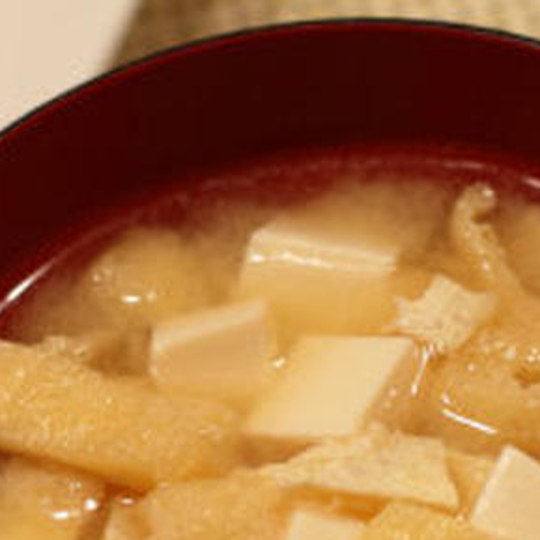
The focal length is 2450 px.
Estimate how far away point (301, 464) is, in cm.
25.9
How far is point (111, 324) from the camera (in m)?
0.284
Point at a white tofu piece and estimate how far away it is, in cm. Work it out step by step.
Pixel: (372, 469)
Endpoints: (264, 466), (451, 477)
Size in the image = sqrt((451 - 264)^2 + (477 - 466)^2) = 187 px
Real size ≈ 1.9 cm
Distance = focal length * real size / size in the image = 2450 * 1.9 / 187 = 24.9 cm
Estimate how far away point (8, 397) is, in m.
0.271
